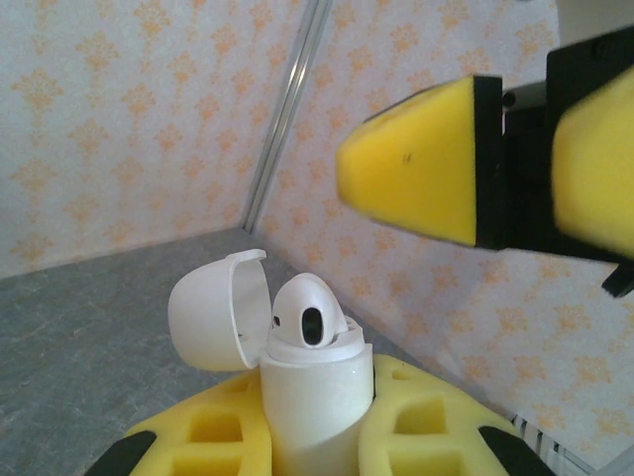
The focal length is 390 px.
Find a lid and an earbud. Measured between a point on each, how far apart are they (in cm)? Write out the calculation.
Lid: pixel (219, 307), depth ≈ 6.4 cm
Earbud: pixel (309, 317), depth ≈ 6.7 cm
Offset in the image plane ≈ 1.5 cm
Depth offset = 6.7 - 6.4 = 0.3 cm
Distance = √(offset in the image plane² + depth offset²) = √(1.5² + 0.3²) = 1.5 cm
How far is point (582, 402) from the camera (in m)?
0.672
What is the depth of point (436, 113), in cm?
12.0
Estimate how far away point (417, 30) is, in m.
0.715
